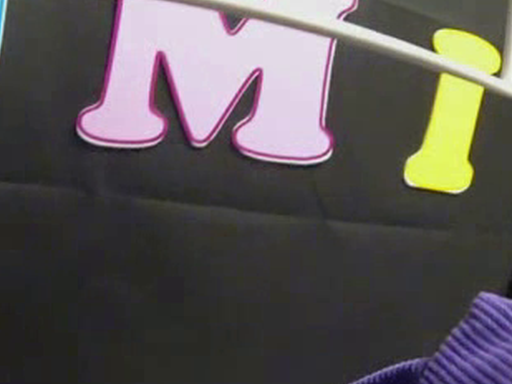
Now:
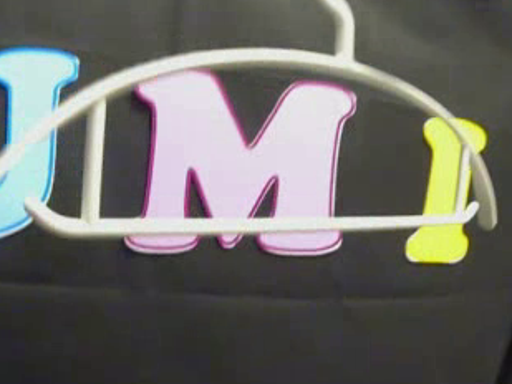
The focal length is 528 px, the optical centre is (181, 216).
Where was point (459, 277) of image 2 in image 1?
[460, 211]
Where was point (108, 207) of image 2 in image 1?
[60, 89]
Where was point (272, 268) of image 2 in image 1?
[249, 179]
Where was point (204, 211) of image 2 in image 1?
[172, 101]
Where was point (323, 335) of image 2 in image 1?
[302, 261]
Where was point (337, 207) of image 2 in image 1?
[329, 111]
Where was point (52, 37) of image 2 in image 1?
out of view
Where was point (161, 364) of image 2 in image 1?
[110, 283]
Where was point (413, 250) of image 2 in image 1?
[412, 173]
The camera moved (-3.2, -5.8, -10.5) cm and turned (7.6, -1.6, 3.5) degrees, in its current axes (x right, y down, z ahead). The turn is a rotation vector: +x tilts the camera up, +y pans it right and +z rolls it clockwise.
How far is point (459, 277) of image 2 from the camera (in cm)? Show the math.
Match in image 1: (460, 211)
Lens distortion: too large to triangulate
Depth ≈ 80.3 cm
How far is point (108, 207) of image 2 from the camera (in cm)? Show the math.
Match in image 1: (60, 89)
Lens distortion: too large to triangulate
Depth ≈ 69.4 cm
